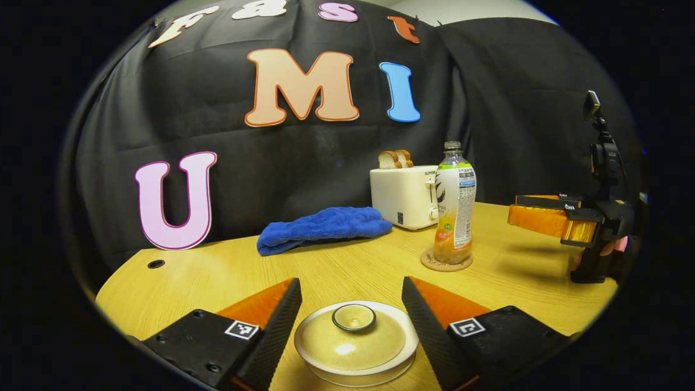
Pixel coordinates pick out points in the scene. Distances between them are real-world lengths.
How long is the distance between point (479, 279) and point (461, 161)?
0.204 m

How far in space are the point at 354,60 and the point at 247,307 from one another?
2.805 ft

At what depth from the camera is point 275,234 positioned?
401 millimetres

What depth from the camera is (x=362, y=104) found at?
0.635 meters

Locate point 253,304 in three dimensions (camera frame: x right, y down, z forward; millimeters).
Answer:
(-57, 75, 94)

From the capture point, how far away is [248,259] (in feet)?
1.218

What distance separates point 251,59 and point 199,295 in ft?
2.404

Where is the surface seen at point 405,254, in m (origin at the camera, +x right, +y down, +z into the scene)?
(0.107, 0.126, 0.346)

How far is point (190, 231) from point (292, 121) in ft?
1.579

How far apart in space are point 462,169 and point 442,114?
561 mm

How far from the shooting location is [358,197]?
2.211 feet

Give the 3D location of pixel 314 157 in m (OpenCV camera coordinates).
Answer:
(-0.103, -0.137, 0.611)

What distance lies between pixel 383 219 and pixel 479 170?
51.0cm

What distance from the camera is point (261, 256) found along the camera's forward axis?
39.3 centimetres

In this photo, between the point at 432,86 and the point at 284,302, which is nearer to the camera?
the point at 284,302

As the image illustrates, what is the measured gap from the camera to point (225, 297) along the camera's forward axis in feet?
0.731

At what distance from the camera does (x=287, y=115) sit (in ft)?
1.803

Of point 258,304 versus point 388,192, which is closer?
point 258,304

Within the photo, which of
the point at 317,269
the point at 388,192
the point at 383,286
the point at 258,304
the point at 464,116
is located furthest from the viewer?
the point at 464,116

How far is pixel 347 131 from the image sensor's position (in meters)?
0.633

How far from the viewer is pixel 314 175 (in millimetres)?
623

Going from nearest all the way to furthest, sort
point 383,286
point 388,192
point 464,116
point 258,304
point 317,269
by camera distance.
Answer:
point 258,304, point 383,286, point 317,269, point 388,192, point 464,116
